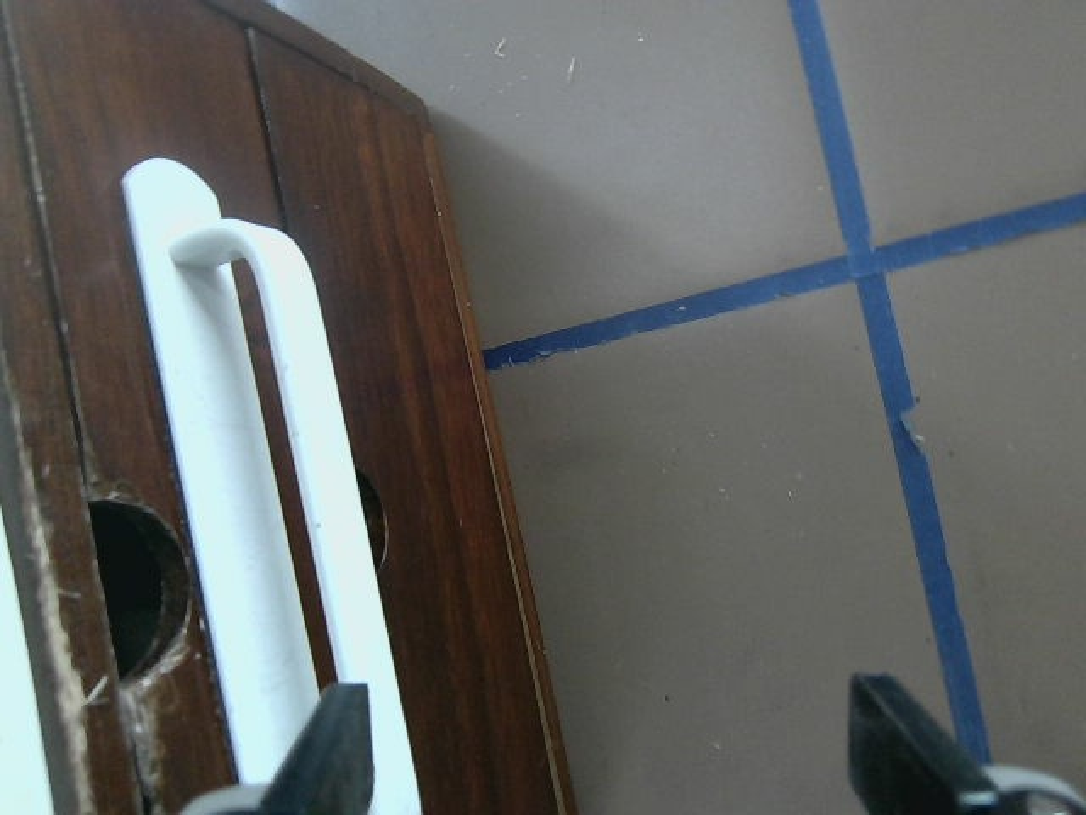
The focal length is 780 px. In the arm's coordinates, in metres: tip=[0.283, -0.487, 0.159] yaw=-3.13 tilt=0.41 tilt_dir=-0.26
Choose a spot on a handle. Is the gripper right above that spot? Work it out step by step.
Handle: pixel (182, 238)
Spot straight below the gripper: (738, 559)
Error right in the image ~ -0.107 m
Error up in the image ~ 0.103 m
Image right, in the arm's axes = (cos(yaw), sin(yaw)) = (cos(-3.13), sin(-3.13)) = (-1.000, -0.012)
Image up, in the arm's axes = (-sin(yaw), cos(yaw)) = (0.012, -1.000)
Move = error right * image right + error up * image up = -0.107 * (-1.000, -0.012) + 0.103 * (0.012, -1.000) = (0.108, -0.102) m
Target = tip + move = (0.283, -0.487) + (0.108, -0.102) = (0.391, -0.589) m
Distance to move = sqrt(0.108**2 + (-0.102)**2) = 0.149 m
Lined up (within 0.02 m)? 0.149 >= 0.02, so no
